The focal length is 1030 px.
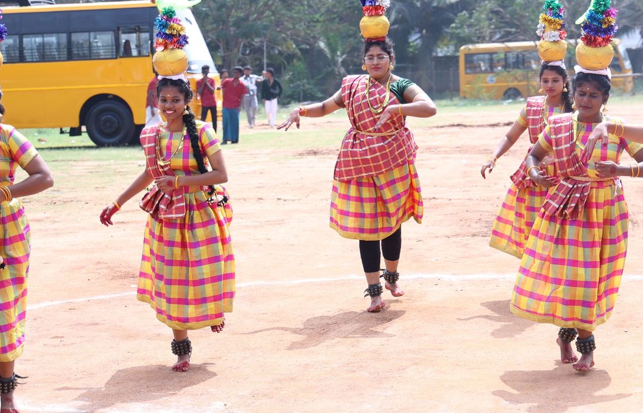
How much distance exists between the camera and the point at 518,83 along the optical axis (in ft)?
125

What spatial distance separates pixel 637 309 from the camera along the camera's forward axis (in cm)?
680

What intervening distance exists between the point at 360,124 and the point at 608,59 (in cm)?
207

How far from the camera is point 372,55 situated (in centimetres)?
701

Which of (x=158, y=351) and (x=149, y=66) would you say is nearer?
(x=158, y=351)

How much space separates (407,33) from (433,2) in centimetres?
175

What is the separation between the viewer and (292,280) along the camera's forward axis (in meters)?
8.40

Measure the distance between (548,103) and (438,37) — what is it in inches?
1491

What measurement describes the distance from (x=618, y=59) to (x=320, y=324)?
35.9 m

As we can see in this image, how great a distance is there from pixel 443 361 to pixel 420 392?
24.7 inches

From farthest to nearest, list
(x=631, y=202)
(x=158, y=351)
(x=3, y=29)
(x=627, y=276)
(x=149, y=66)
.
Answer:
(x=149, y=66), (x=631, y=202), (x=627, y=276), (x=158, y=351), (x=3, y=29)

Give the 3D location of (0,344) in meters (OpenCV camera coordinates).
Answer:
(-1.49, 0.64, 4.88)

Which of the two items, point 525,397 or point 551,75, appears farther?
point 551,75

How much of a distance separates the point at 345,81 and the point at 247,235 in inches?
151

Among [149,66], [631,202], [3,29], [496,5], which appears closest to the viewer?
[3,29]

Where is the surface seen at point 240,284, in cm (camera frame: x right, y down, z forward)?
(-65, 63, 837)

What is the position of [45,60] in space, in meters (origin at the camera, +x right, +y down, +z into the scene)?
(-6.07, -3.22, 23.04)

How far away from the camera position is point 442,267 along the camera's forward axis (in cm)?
865

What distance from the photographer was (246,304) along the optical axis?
758 centimetres

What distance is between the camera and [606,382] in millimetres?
5240

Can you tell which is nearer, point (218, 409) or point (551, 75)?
point (218, 409)

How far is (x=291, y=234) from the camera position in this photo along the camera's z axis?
1065 cm

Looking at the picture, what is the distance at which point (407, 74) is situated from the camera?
4324 centimetres
